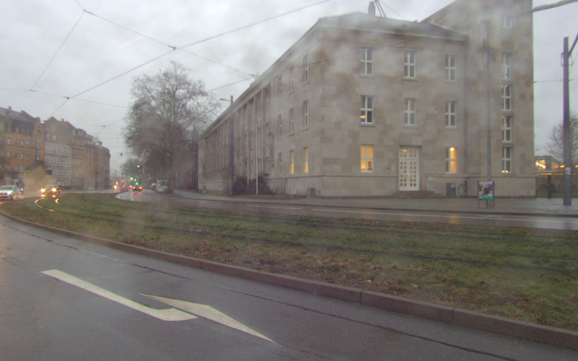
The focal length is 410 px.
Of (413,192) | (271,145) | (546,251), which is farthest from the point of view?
(271,145)

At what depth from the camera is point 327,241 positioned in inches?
386

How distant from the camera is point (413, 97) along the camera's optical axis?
32.0 m

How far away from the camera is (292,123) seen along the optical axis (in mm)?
35745

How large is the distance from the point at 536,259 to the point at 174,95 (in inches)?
1933

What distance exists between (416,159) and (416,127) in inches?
93.2

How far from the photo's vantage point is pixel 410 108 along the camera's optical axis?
105 ft

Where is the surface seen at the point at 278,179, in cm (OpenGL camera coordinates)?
(-107, 8, -3860)

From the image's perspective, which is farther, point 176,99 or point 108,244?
point 176,99

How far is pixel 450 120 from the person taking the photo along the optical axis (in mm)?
33219

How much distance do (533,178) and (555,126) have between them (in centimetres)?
4901

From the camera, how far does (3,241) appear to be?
1004cm

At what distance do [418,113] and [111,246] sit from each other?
27.7 metres

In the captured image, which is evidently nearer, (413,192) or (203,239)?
(203,239)

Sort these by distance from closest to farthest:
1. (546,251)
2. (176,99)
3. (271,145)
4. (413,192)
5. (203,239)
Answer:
(546,251), (203,239), (413,192), (271,145), (176,99)

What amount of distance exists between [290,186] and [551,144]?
59715 mm

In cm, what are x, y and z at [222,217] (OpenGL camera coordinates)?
(-281, -151, -1702)

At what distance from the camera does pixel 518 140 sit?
109ft

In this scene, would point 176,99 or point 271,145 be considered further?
point 176,99

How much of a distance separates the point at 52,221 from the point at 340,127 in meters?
20.4

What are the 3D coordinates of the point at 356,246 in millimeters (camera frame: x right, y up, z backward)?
(1418, -1377, -9005)

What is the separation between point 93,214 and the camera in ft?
63.6

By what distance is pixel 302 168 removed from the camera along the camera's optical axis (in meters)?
32.9
